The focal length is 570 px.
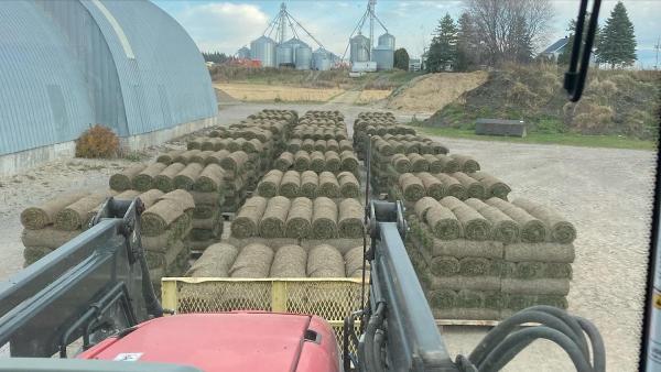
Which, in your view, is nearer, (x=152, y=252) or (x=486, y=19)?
(x=152, y=252)

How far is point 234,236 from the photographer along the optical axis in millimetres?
8883

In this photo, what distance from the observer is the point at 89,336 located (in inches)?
154

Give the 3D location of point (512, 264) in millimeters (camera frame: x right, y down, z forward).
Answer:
(2642, 1141, 8305)

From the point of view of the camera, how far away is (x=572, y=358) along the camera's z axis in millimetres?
1933

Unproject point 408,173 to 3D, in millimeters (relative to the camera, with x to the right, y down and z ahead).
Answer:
(1796, -293, 13250)

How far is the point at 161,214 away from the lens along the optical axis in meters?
8.77

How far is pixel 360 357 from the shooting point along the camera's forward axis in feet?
11.8

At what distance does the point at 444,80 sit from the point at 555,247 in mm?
57896

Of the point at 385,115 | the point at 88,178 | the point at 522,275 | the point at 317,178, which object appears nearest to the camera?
the point at 522,275

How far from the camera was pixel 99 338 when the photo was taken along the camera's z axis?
4.04 m

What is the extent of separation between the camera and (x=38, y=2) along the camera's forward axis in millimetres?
25875

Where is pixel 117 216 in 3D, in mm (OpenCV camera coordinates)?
(-1787, 254, 4805)

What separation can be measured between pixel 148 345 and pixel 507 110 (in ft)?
146

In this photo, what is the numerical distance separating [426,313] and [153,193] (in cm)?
838

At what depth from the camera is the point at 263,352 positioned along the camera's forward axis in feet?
9.89

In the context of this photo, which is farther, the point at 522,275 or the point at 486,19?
the point at 486,19

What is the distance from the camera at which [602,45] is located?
2.87 meters

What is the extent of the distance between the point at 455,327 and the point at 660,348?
23.9ft

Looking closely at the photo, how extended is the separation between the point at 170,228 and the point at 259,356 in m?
6.53

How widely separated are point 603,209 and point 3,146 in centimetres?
1840

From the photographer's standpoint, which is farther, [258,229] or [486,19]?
[486,19]

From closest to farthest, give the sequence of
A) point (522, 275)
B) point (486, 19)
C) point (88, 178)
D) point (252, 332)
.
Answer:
1. point (252, 332)
2. point (522, 275)
3. point (88, 178)
4. point (486, 19)
